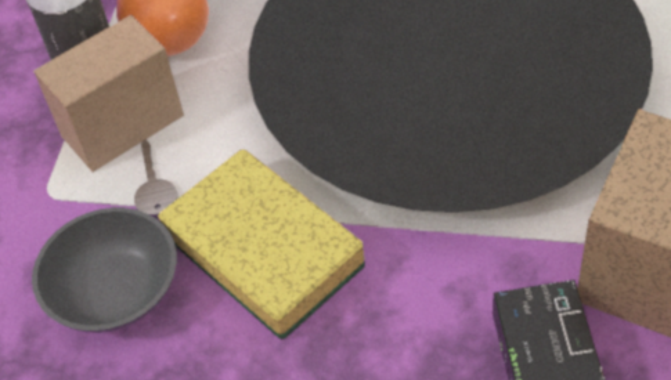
distance camera the point at <51, 147>
A: 38.8 centimeters
B: 75.5 centimeters
B
The point at <86, 31> — depth?
A: 22.7 centimeters
B: 49.8 centimeters
C: 73.7 centimeters
D: 33.6 centimeters
C
How far is the point at <396, 6> from where the picture was taken?
A: 79.8 centimeters
B: 56.2 centimeters
C: 113.3 centimeters
D: 39.6 centimeters
A
